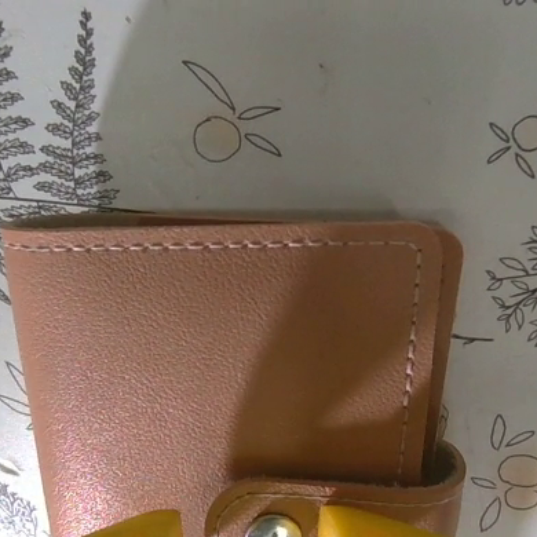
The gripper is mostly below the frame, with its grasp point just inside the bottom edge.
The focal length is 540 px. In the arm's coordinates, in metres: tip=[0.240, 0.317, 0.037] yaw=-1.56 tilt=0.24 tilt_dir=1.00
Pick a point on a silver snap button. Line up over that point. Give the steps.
Silver snap button: pixel (281, 534)
Where the gripper would land: (251, 534)
Gap right in the image ~ 0.006 m
Gap up in the image ~ 0.001 m
Image right, in the arm's axes = (cos(yaw), sin(yaw)) = (cos(-1.56), sin(-1.56)) = (0.011, -1.000)
Image up, in the arm's axes = (-sin(yaw), cos(yaw)) = (1.000, 0.011)
Move = gap right * image right + gap up * image up = 0.006 * (0.011, -1.000) + 0.001 * (1.000, 0.011) = (0.001, -0.006) m
Target = tip + move = (0.240, 0.317) + (0.001, -0.006) = (0.241, 0.311) m
Length of the move = sqrt(0.001**2 + (-0.006)**2) = 0.006 m
Lined up already (within 0.02 m)? 0.006 < 0.02, so yes
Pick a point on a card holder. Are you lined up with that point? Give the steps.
Card holder: pixel (229, 358)
Where the gripper would land: (251, 534)
Gap right in the image ~ -0.004 m
Gap up in the image ~ 0.032 m
Image right, in the arm's axes = (cos(yaw), sin(yaw)) = (cos(-1.56), sin(-1.56)) = (0.011, -1.000)
Image up, in the arm's axes = (-sin(yaw), cos(yaw)) = (1.000, 0.011)
Move = gap right * image right + gap up * image up = -0.004 * (0.011, -1.000) + 0.032 * (1.000, 0.011) = (0.032, 0.004) m
Target = tip + move = (0.240, 0.317) + (0.032, 0.004) = (0.272, 0.321) m
Length of the move = sqrt(0.032**2 + 0.004**2) = 0.032 m
Lined up (within 0.02 m)? 0.032 >= 0.02, so no
